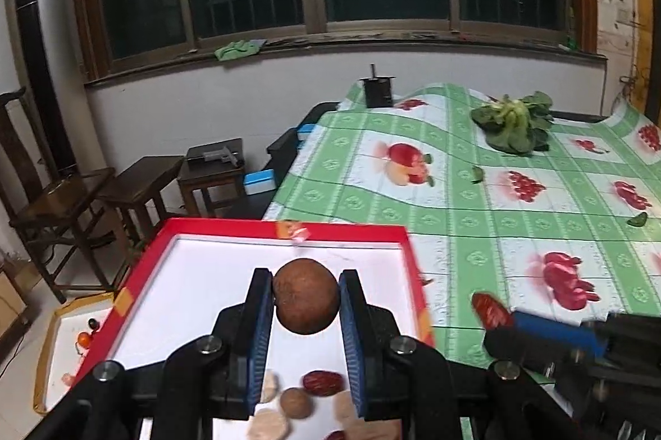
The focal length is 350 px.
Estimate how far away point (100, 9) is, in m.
1.540
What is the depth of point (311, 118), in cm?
74.5
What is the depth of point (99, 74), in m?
1.667
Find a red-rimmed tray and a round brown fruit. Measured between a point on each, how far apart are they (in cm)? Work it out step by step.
Red-rimmed tray: at (343, 234), depth ≈ 35.3 cm
Round brown fruit: at (306, 295), depth ≈ 11.0 cm
Difference across the image ≈ 4.0 cm
Depth difference = 35.3 - 11.0 = 24.3 cm
Total distance = √(difference across the image² + depth difference²) = √(4.0² + 24.3²) = 24.6 cm
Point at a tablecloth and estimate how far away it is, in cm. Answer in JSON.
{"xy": [563, 213], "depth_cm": 36.8}
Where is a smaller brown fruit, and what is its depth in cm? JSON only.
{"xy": [295, 402], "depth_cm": 19.9}
